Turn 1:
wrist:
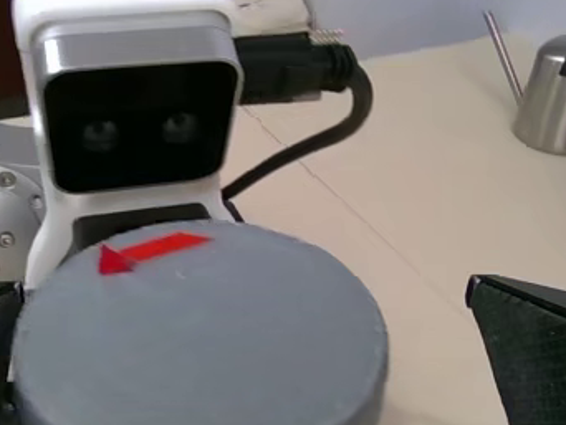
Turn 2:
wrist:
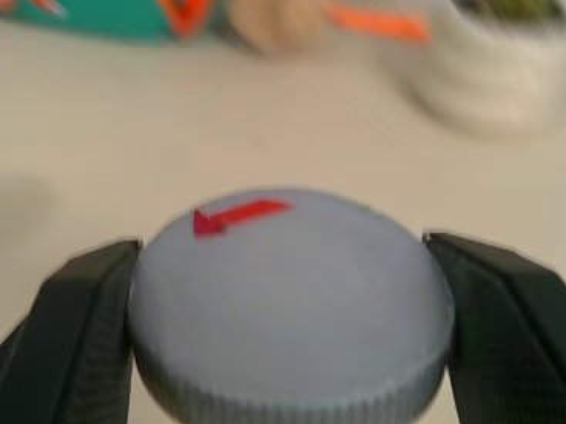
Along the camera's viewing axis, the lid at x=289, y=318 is 8.4 centimeters out.
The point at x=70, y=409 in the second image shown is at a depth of 6.1 centimeters.
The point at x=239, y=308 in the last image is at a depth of 8.5 centimeters.
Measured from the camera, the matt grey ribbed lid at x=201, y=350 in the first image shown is 7.2 centimeters away.
